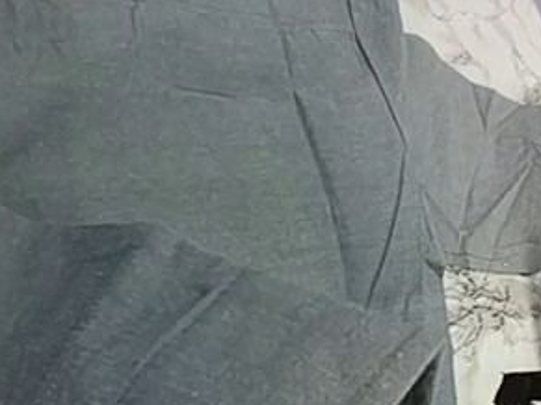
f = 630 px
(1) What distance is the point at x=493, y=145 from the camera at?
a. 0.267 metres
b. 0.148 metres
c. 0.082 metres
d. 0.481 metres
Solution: d
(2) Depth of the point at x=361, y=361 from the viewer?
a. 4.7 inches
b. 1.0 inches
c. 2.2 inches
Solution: a
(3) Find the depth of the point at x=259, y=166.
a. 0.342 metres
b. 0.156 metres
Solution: a
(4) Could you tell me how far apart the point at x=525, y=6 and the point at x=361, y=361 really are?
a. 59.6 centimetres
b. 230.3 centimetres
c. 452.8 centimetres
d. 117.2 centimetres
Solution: a
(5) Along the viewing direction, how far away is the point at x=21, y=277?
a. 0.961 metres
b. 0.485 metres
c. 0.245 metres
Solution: c
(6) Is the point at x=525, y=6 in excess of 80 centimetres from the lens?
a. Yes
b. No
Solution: b
